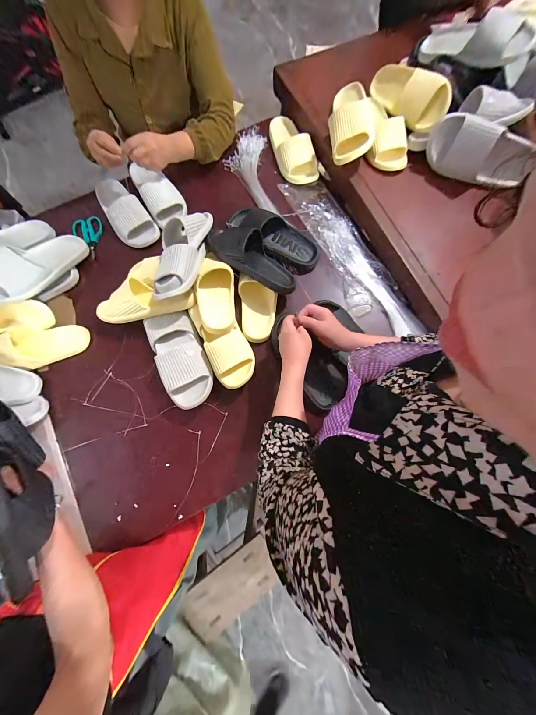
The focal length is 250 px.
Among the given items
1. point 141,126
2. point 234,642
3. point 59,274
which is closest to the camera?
point 59,274

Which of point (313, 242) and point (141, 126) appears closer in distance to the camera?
point (313, 242)

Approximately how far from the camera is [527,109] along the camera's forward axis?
1.930 ft

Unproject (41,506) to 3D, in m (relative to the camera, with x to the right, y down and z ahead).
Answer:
(-0.299, 0.197, 0.324)

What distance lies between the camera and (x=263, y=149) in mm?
787

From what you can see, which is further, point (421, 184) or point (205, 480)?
point (421, 184)

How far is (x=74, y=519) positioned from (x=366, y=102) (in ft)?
4.100

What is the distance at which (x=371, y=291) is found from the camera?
26.39 inches

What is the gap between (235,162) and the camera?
774mm

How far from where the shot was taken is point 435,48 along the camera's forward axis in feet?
2.254

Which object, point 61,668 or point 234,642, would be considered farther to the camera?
point 234,642

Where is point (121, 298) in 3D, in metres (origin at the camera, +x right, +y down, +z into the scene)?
(-0.367, -0.148, 0.616)

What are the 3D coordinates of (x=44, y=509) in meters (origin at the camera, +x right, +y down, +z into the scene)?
(-0.296, 0.201, 0.324)

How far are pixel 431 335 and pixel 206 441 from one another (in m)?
0.549

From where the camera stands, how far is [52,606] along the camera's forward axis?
0.331 metres

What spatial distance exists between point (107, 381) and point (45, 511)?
1.194 ft

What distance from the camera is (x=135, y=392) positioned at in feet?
2.068

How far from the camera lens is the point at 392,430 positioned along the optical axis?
189 mm

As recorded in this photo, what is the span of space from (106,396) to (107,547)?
1.109 feet

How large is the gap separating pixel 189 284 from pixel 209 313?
0.096 meters

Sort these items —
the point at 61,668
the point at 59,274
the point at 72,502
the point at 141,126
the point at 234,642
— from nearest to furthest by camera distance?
the point at 61,668 → the point at 72,502 → the point at 59,274 → the point at 141,126 → the point at 234,642

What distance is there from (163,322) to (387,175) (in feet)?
2.361

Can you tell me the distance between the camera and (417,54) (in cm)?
70.5
